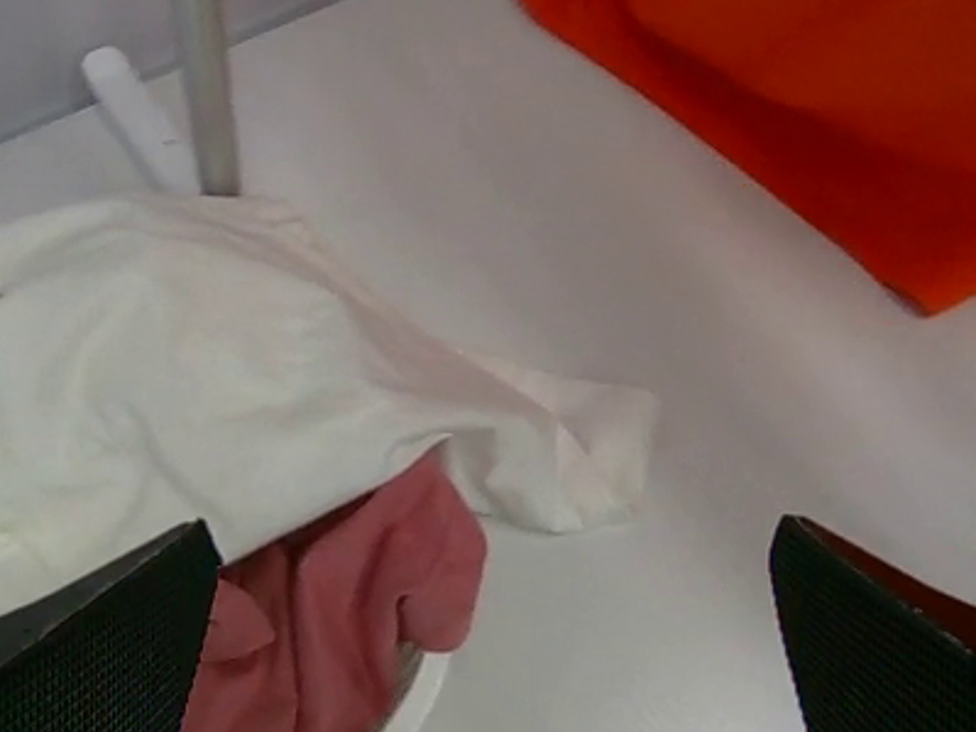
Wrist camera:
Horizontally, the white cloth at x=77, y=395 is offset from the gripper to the left.
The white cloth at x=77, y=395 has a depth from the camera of 40.3 cm.
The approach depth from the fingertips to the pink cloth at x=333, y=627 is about 11.9 cm.
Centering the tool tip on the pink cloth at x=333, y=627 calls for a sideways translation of 7.1 cm to the left.
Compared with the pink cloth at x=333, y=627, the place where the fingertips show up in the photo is higher.
